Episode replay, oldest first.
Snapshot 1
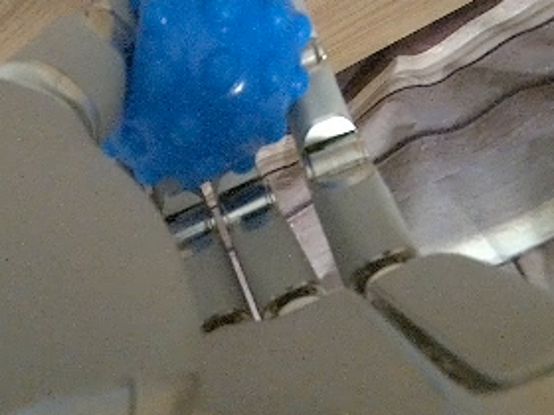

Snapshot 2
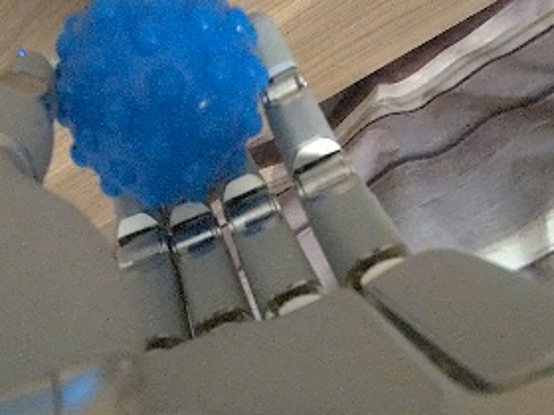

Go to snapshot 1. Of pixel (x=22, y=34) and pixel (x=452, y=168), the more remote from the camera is pixel (x=452, y=168).
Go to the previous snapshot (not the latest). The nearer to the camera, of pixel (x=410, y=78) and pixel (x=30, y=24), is pixel (x=30, y=24).
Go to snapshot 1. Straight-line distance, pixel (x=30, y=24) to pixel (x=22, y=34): 0.9 cm.
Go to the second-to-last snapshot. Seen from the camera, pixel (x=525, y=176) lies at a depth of 43.5 cm.
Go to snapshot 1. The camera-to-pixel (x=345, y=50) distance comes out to 43.4 cm.
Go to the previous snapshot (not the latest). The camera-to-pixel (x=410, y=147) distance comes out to 44.7 cm.
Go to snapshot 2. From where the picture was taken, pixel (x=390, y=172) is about 45.0 cm away.
